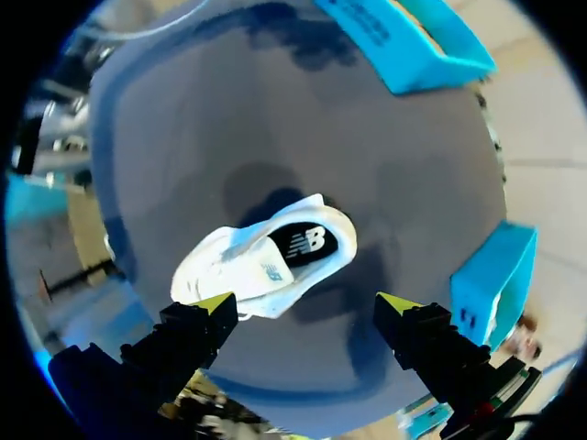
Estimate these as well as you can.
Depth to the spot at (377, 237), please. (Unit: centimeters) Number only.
31
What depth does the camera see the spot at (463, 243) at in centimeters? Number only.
34
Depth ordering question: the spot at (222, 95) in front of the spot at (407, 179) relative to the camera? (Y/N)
Y
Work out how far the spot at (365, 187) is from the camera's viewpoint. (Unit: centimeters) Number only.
29
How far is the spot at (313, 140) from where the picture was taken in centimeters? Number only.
27
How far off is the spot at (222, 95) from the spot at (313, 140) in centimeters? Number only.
17
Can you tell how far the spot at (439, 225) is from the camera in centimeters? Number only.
32
